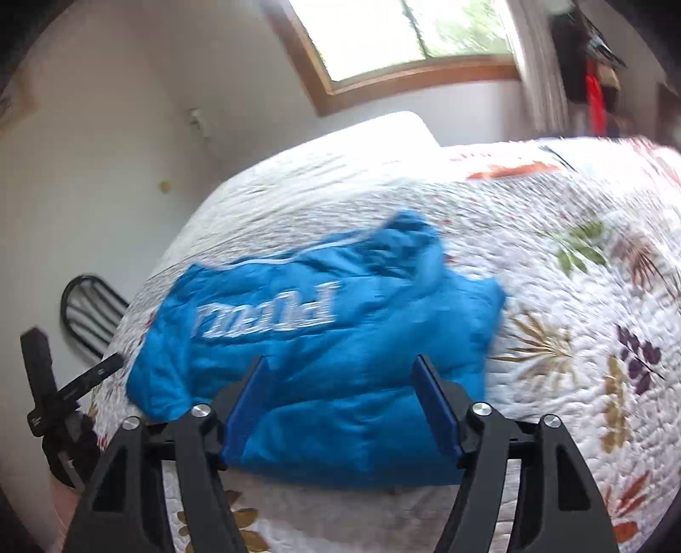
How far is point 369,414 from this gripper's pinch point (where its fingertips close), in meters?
0.054

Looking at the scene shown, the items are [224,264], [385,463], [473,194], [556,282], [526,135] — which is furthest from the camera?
[526,135]

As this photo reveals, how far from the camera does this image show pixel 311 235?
17.01 inches

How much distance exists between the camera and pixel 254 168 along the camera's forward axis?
1.057 metres

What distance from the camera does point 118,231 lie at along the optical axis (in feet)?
3.449

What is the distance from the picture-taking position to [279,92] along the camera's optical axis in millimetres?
1331

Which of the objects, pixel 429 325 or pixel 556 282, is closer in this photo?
pixel 429 325

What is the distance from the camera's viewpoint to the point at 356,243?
295 millimetres

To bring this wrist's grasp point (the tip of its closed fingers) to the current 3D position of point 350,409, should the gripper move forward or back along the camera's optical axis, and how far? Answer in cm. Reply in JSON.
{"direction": "forward", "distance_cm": 3.4}

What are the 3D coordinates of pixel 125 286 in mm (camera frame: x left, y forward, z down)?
(1176, 1080, -21)

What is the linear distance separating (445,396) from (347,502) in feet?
0.523

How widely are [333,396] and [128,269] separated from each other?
1.516 meters

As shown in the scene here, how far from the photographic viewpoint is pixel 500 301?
0.199m

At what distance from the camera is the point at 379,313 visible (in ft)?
0.690

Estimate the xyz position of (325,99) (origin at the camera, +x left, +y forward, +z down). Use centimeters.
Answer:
(9.7, 138.8, -125.5)

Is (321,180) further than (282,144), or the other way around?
(282,144)

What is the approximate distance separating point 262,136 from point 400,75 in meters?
1.032

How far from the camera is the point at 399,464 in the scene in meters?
0.132

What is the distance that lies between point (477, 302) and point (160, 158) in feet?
6.463

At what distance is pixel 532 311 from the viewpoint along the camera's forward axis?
200 millimetres

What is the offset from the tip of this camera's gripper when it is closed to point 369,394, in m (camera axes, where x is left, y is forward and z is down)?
(-0.019, 0.035, 0.034)

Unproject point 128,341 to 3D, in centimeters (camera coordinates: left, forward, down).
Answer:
(55.5, 51.0, 13.5)

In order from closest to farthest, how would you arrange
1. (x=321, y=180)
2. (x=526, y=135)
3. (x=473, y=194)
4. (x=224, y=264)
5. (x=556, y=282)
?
1. (x=556, y=282)
2. (x=473, y=194)
3. (x=224, y=264)
4. (x=321, y=180)
5. (x=526, y=135)

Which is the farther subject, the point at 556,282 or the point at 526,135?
the point at 526,135

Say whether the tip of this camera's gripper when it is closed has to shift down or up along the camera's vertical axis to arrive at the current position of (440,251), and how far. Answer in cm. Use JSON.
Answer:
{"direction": "up", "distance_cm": 7.3}

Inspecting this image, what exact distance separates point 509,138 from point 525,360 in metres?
1.898

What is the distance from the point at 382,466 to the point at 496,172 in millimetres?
513
